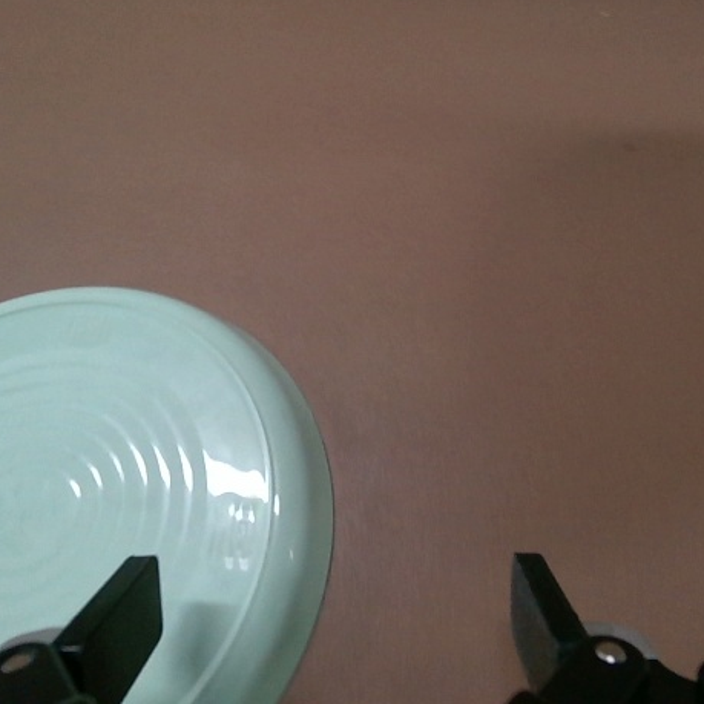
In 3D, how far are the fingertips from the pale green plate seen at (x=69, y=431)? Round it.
10 cm
